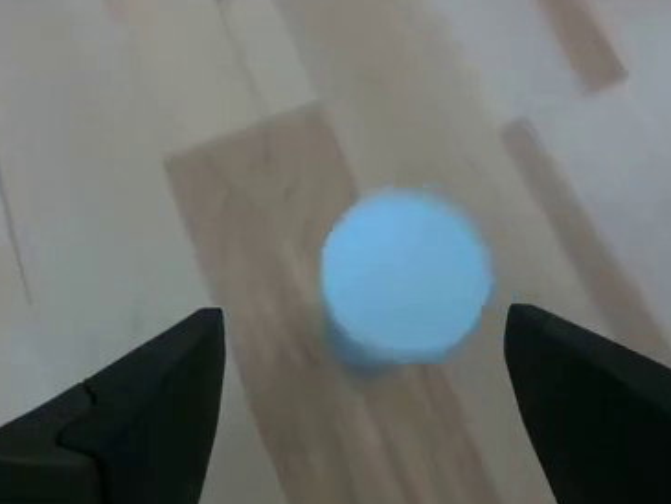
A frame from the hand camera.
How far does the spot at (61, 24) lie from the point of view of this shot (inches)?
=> 7
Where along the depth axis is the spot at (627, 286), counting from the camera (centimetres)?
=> 16
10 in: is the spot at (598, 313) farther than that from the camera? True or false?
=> false
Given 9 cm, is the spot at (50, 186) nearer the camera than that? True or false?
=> false
